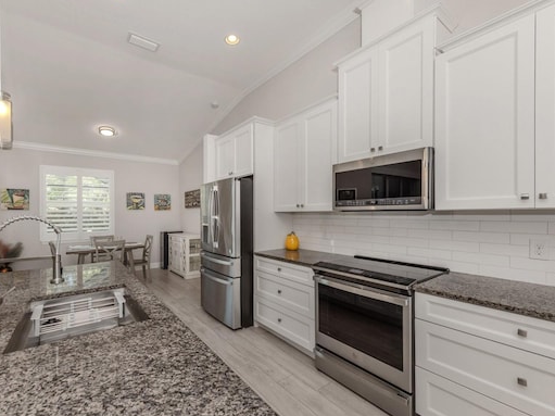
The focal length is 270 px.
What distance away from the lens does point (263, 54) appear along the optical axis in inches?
140

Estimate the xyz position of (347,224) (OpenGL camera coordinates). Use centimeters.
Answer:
(70, -18, -293)

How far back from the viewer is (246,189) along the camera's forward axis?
123 inches

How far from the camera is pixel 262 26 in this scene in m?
3.06

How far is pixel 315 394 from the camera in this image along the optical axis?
6.68 feet

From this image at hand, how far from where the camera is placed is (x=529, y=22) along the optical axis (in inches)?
65.8

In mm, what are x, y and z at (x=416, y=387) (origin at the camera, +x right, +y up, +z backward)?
(856, -1129, -1771)

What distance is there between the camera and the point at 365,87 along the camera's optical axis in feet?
7.72

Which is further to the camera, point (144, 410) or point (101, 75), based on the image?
point (101, 75)

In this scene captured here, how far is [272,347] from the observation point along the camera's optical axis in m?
2.71

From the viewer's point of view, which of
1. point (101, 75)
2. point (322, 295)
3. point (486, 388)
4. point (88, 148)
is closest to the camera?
point (486, 388)

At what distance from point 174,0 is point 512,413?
3911 mm

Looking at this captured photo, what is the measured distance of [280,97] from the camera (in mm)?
3787

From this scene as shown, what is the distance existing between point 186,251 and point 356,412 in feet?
14.1

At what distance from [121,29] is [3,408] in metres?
3.71

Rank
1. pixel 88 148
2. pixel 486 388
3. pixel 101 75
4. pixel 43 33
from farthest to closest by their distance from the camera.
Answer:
pixel 88 148, pixel 101 75, pixel 43 33, pixel 486 388

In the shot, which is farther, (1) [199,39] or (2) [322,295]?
(1) [199,39]

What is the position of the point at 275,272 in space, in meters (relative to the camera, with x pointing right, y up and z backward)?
(-0.04, -0.68, -2.86)

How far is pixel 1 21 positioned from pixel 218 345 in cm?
424

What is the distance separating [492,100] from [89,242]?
6.54 m

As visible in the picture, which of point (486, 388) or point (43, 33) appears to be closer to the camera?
point (486, 388)

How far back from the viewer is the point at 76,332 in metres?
1.27

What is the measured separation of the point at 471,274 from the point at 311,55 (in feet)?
9.16
